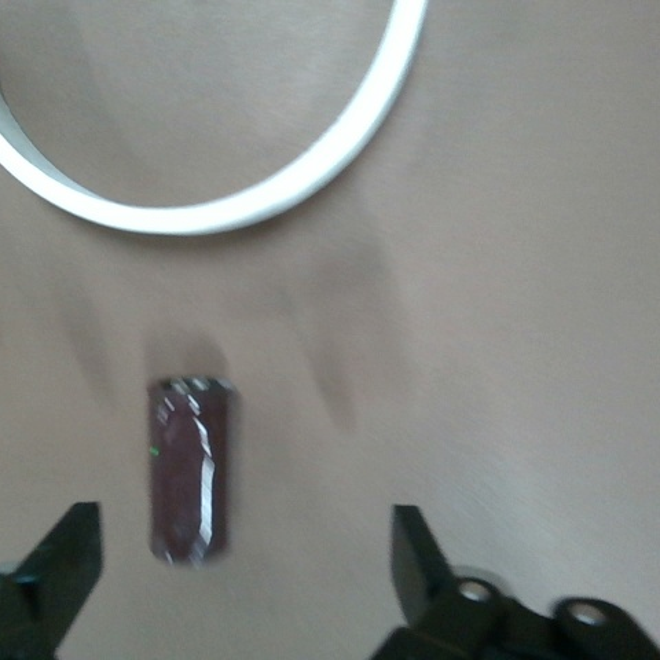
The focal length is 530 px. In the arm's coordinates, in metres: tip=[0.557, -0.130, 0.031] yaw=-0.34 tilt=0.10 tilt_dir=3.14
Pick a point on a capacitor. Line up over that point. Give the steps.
Capacitor: at (193, 469)
Where the gripper would land: (262, 485)
Offset right in the picture ≈ -0.021 m
Offset up in the picture ≈ 0.015 m
Picture right, in the arm's axes = (cos(yaw), sin(yaw)) = (cos(-0.34), sin(-0.34)) = (0.943, -0.333)
Picture up, in the arm's axes = (-sin(yaw), cos(yaw)) = (0.333, 0.943)
Move = offset right × picture right + offset up × picture up = -0.021 × (0.943, -0.333) + 0.015 × (0.333, 0.943) = (-0.015, 0.021) m
Goal = tip + move = (0.557, -0.130) + (-0.015, 0.021) = (0.542, -0.109) m
Distance to move = √((-0.015)² + 0.021²) = 0.026 m
Already lined up (within 0.02 m)? 0.026 ≥ 0.02, so no
